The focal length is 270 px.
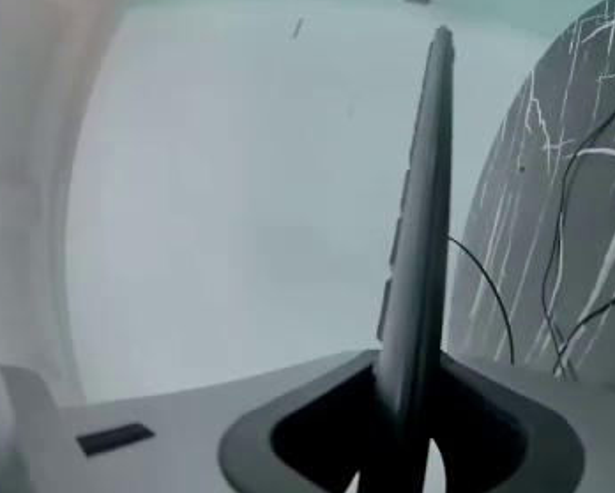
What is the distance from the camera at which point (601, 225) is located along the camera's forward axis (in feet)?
0.514

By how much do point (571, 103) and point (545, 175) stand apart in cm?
11.7

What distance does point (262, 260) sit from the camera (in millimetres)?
923

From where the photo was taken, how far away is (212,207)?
96.6 cm

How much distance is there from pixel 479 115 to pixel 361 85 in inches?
15.27

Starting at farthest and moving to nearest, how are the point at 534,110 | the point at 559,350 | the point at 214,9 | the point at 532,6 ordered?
the point at 214,9, the point at 532,6, the point at 534,110, the point at 559,350

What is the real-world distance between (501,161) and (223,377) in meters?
1.190

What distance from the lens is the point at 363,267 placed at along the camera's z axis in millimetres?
811

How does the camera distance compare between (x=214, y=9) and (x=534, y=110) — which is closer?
(x=534, y=110)

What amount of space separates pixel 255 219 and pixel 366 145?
43.3cm

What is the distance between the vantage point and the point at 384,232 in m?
0.776

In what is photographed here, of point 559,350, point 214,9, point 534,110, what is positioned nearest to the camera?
point 559,350

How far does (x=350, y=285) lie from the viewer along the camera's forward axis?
831mm

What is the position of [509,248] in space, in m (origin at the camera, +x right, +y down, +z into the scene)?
(0.336, 0.009, 0.363)

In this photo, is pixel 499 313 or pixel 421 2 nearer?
pixel 499 313

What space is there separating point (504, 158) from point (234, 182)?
2.700 feet

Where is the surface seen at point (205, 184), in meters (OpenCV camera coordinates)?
(-0.366, -0.210, 0.968)

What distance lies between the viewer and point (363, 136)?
0.767 meters

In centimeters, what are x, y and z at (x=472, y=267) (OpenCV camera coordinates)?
(37.2, 5.6, 53.1)

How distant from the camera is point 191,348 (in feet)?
3.548

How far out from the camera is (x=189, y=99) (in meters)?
0.968

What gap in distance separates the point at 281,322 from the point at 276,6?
114.4cm

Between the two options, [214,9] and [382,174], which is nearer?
[382,174]
